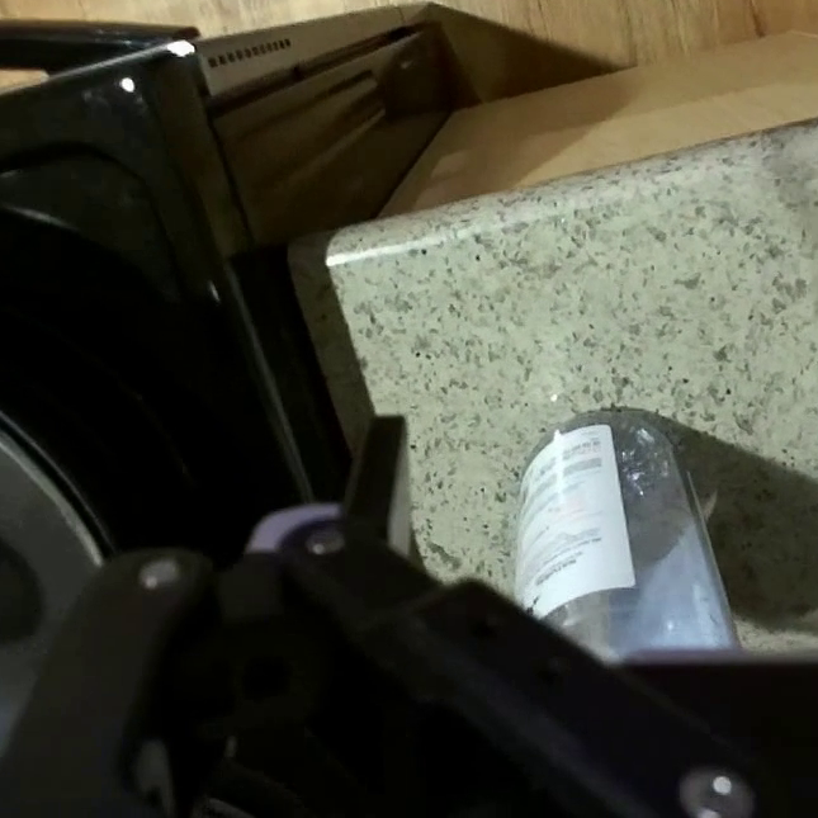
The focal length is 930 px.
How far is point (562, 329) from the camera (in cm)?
43.1
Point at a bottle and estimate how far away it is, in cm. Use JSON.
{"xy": [619, 581], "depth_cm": 30.7}
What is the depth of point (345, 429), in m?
0.456
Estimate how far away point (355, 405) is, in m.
0.450
